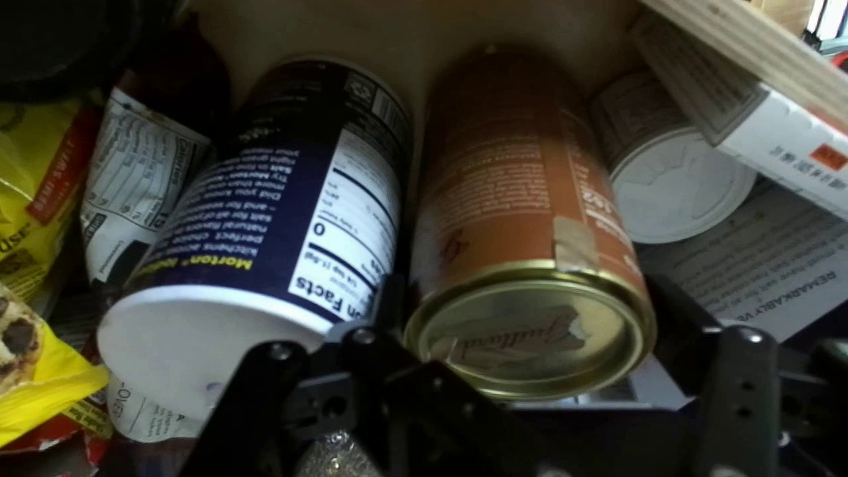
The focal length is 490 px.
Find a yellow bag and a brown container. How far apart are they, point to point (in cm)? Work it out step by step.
Yellow bag: at (40, 171), depth ≈ 15.7 cm
Brown container: at (511, 178), depth ≈ 15.0 cm
Gap across the image ≈ 15.0 cm
Depth gap = 15.7 − 15.0 = 0.7 cm
Distance = √(gap across the image² + depth gap²) = √(15.0² + 0.7²) = 15.0 cm
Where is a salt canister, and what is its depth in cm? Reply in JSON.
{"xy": [285, 178], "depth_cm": 15.8}
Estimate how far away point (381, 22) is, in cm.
21.3
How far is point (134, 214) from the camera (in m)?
0.179
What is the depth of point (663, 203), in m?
0.216
